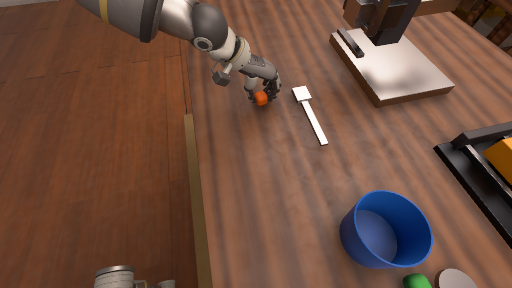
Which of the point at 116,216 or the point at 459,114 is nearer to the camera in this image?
the point at 459,114

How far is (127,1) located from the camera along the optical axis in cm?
29.7

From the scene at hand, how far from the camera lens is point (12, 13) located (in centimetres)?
242.4

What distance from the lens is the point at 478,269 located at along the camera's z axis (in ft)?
1.182

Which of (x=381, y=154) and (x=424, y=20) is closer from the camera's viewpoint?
(x=381, y=154)

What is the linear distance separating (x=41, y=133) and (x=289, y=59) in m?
1.815

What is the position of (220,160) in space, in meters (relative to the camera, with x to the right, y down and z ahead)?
(-0.074, 0.034, 0.474)

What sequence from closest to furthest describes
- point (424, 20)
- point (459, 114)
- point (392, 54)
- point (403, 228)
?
point (403, 228)
point (459, 114)
point (392, 54)
point (424, 20)

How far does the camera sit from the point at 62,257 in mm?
1133

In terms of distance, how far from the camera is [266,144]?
0.494 m

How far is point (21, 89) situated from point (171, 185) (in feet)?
5.184

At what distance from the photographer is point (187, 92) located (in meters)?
1.747

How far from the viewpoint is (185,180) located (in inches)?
53.12

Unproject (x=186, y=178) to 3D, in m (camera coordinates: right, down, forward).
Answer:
(-0.416, 0.206, 1.356)

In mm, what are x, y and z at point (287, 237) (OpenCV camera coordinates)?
(54, 161, 390)

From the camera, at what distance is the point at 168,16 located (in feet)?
1.100

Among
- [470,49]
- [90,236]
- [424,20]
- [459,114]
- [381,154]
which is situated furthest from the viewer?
[90,236]

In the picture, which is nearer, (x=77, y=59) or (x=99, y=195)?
(x=99, y=195)

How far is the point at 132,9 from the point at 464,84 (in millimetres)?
758

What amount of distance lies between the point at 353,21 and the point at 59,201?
5.442ft

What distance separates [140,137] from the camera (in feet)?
4.997

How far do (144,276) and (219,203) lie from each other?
3.150 ft

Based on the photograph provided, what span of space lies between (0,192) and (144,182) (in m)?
0.832
